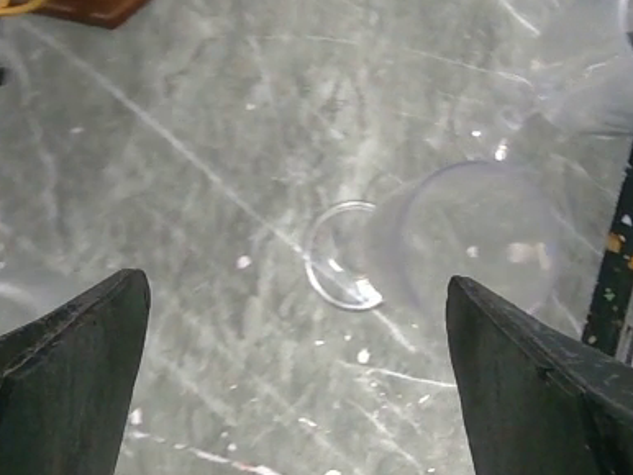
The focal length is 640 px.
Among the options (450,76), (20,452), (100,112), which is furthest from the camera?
(450,76)

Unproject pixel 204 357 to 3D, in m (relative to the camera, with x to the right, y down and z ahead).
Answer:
(-0.068, 0.073, 0.393)

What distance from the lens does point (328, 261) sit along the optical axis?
405 millimetres

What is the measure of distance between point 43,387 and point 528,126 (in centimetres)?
39.2

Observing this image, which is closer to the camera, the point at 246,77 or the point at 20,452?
the point at 20,452

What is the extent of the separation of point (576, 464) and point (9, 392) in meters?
0.072

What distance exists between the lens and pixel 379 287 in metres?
0.409

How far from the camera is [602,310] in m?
0.435

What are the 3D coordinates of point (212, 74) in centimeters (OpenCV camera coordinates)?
(-6.6, -10.4, 40.3)

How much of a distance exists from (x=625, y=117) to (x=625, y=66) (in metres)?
0.032

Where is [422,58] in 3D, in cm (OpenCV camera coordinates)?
(7.0, -11.9, 42.0)

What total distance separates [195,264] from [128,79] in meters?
0.124

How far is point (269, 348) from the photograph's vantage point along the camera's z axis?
398 millimetres

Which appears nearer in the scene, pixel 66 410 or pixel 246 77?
pixel 66 410

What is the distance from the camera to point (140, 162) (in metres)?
0.394

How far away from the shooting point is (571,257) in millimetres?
426

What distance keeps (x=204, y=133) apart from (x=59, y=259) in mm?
117

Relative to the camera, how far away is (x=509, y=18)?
430 millimetres

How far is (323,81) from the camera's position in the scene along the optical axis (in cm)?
41.1

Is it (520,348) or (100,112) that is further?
(100,112)

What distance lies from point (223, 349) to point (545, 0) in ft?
1.038

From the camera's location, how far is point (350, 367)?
1.324 feet

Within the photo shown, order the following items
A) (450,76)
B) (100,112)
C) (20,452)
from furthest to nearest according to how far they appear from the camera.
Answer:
(450,76) > (100,112) > (20,452)
